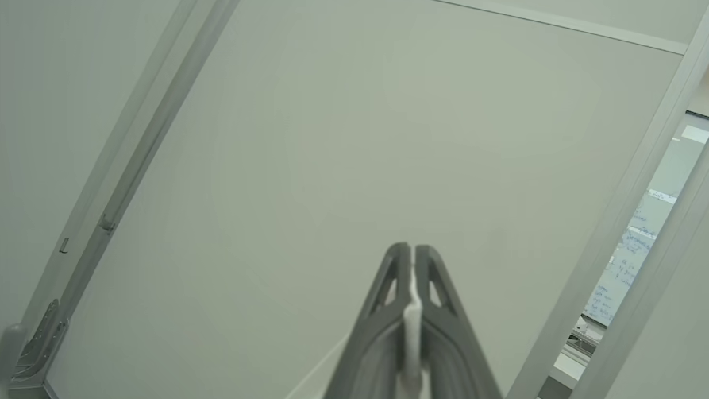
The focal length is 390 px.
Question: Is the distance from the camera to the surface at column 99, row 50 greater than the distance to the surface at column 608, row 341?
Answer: Yes

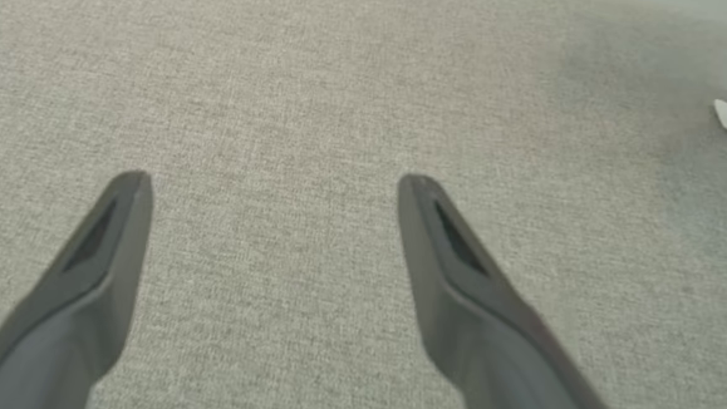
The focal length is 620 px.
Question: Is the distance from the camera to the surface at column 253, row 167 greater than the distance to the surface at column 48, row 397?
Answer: Yes

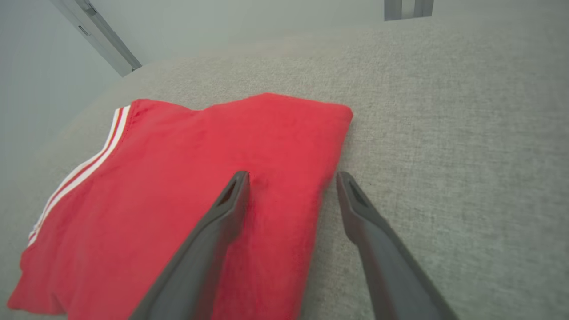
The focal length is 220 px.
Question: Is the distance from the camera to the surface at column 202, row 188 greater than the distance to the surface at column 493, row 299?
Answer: Yes

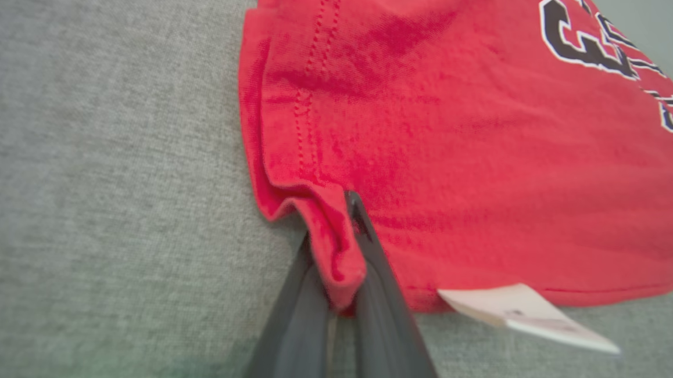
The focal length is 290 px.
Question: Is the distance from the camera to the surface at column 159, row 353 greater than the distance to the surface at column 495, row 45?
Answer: No

